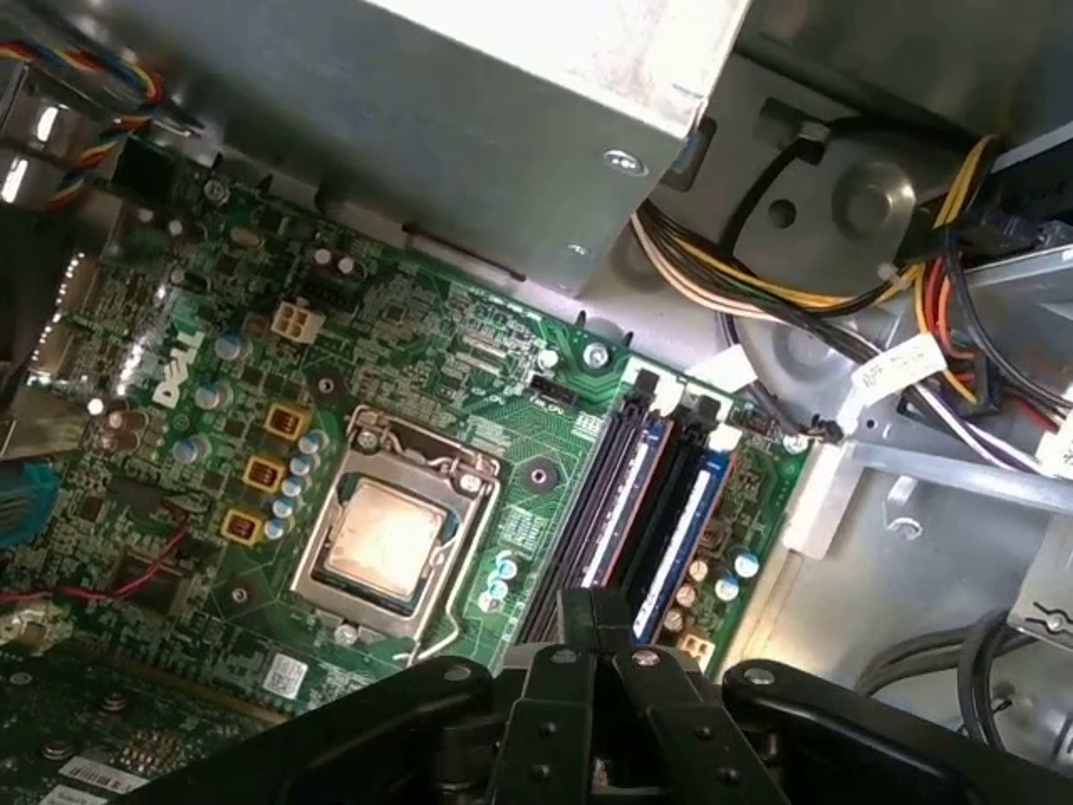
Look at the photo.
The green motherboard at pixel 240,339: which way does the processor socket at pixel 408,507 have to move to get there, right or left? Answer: left
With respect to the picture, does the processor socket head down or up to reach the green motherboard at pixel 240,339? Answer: up
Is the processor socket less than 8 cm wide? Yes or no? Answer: Yes.
